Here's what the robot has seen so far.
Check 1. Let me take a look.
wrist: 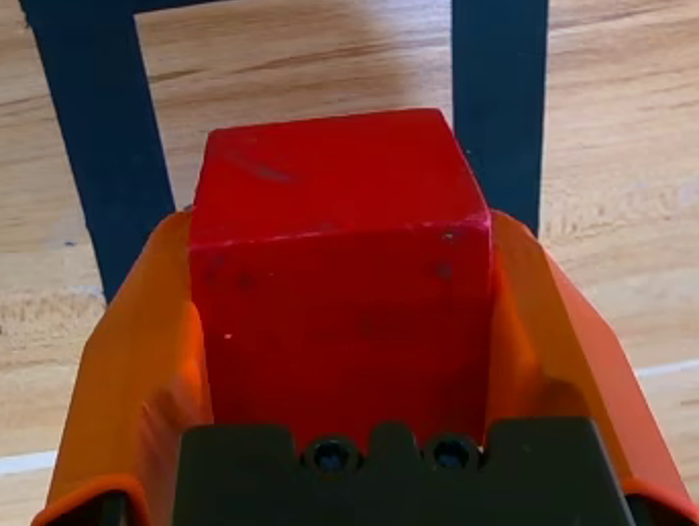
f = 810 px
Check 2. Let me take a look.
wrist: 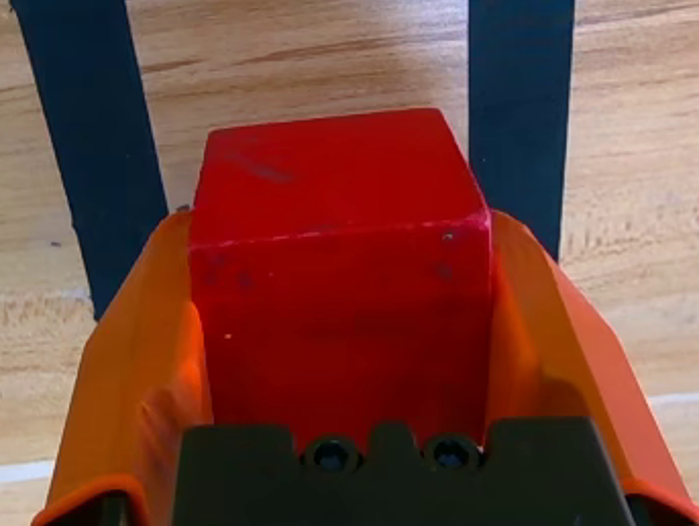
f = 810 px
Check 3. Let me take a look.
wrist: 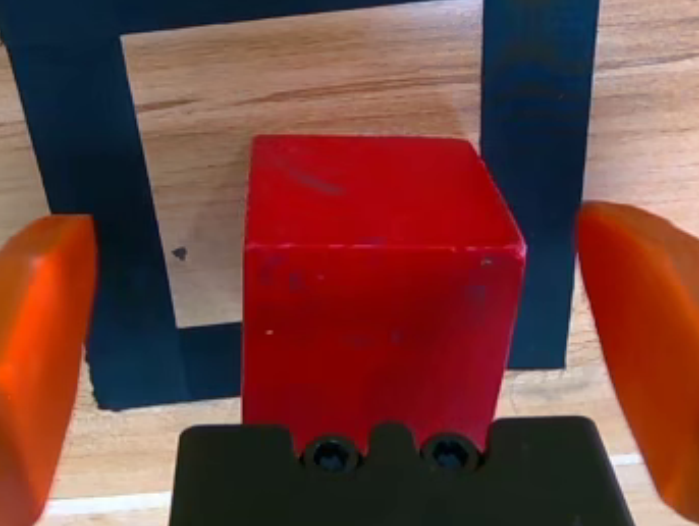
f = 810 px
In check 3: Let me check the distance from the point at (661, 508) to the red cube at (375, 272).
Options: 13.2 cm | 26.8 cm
13.2 cm
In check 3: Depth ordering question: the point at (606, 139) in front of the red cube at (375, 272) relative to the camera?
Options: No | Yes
No
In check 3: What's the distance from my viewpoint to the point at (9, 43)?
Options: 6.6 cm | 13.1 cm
13.1 cm
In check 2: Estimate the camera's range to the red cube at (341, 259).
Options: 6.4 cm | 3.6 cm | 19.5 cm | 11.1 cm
11.1 cm
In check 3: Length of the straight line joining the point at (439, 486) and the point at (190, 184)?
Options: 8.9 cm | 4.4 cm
8.9 cm
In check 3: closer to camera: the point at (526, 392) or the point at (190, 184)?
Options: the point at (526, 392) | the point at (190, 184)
the point at (190, 184)
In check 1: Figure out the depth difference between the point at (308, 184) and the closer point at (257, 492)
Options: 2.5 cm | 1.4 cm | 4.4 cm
4.4 cm
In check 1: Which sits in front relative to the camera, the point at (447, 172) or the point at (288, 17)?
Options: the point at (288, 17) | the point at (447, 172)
the point at (447, 172)
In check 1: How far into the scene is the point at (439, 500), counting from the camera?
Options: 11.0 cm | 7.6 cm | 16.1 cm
7.6 cm
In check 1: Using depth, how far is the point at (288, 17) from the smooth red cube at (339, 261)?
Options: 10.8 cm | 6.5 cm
6.5 cm
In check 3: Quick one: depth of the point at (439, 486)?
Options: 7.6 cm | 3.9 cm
7.6 cm
